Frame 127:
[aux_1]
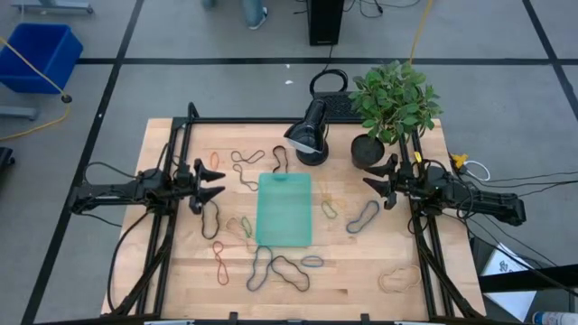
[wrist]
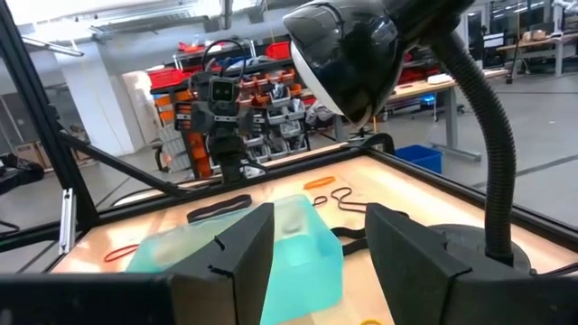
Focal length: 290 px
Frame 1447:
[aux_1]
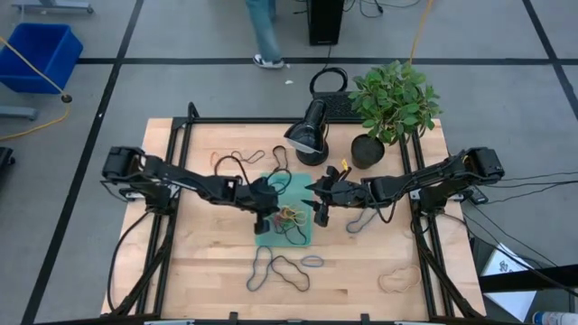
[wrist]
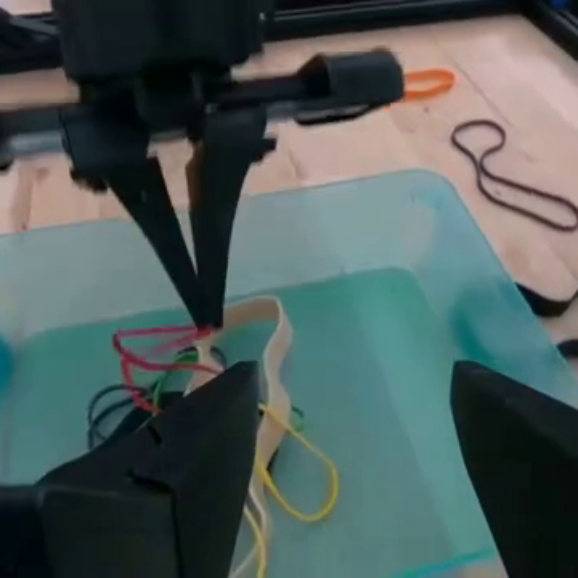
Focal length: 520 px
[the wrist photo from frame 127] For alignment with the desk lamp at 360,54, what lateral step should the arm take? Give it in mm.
right by 49

